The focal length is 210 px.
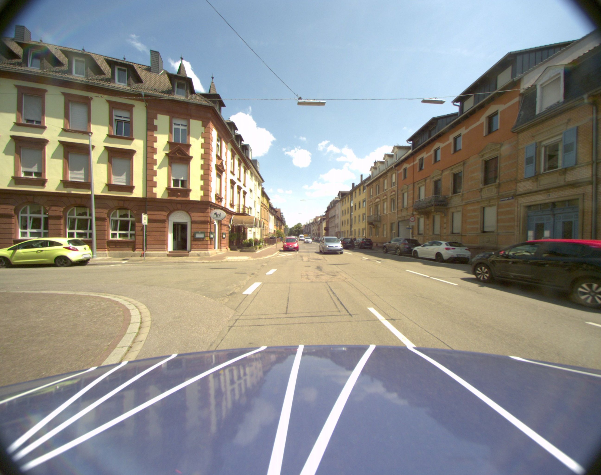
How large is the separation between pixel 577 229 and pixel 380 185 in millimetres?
24007

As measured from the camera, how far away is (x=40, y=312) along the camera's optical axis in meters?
4.88

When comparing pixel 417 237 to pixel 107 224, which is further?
pixel 417 237

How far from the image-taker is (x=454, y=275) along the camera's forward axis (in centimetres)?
886

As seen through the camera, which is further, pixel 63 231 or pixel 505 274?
pixel 63 231

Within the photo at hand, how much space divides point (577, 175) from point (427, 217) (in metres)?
11.0

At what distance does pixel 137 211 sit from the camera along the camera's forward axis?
48.8 ft

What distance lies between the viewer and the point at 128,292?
6672 mm

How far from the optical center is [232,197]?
2271 cm

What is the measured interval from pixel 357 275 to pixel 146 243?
48.2 ft

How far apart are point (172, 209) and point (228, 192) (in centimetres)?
669

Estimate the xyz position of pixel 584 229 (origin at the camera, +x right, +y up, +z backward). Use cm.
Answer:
(1279, 45, -953)

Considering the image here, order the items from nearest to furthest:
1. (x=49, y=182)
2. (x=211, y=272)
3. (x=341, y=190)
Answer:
(x=211, y=272), (x=49, y=182), (x=341, y=190)

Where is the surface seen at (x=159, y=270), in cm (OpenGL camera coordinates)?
(-712, -152, -1056)

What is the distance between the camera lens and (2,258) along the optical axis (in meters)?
10.1

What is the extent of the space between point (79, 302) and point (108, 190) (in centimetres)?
1226

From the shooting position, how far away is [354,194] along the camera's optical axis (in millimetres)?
46262

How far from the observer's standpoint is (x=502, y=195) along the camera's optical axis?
43.4ft

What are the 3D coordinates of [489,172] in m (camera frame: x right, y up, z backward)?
(12.93, 4.61, -14.52)

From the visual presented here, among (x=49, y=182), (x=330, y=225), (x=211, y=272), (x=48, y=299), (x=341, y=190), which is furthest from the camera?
(x=330, y=225)

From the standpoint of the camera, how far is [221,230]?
1903 cm

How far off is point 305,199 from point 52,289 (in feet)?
119
